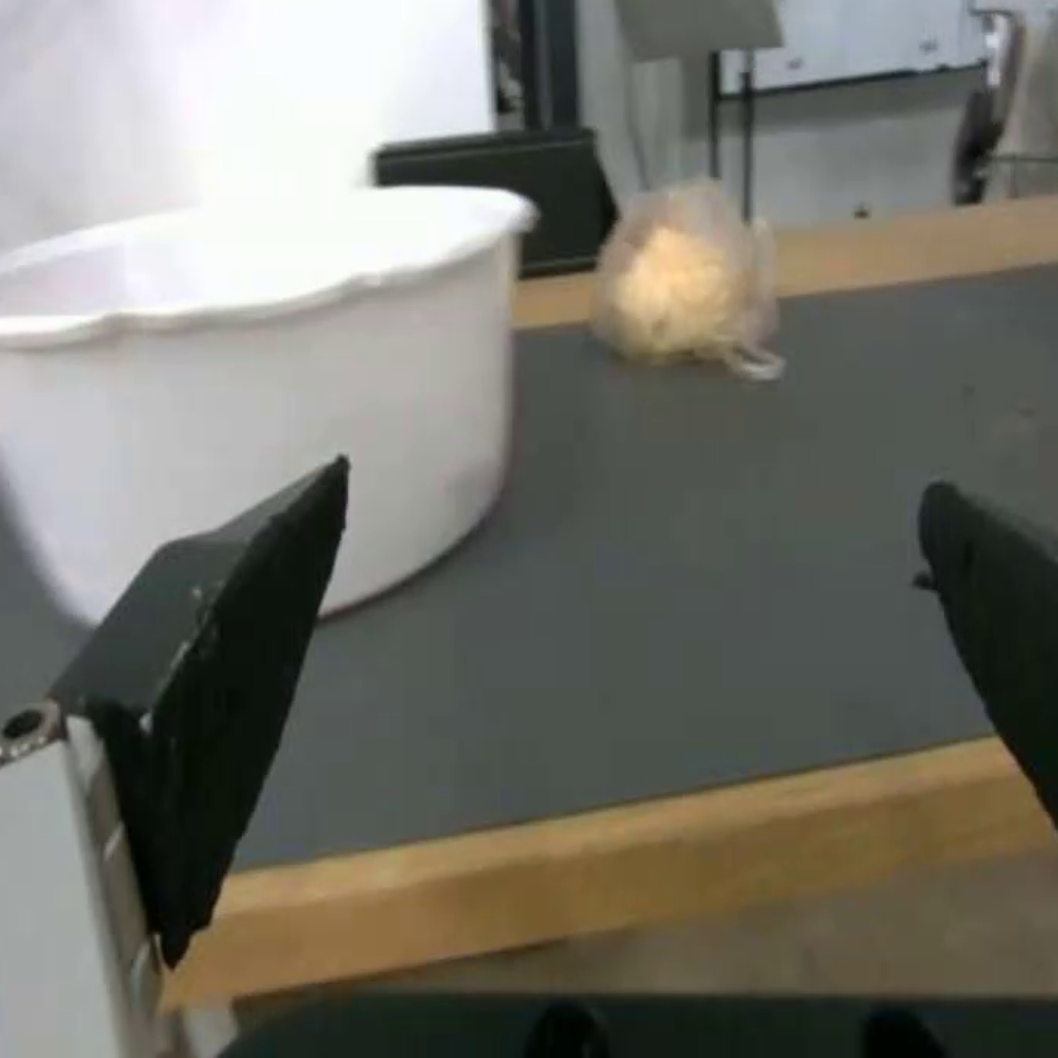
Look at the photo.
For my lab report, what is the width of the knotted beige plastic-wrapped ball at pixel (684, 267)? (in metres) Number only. 0.105
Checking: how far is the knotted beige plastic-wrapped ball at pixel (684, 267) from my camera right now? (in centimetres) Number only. 44.9
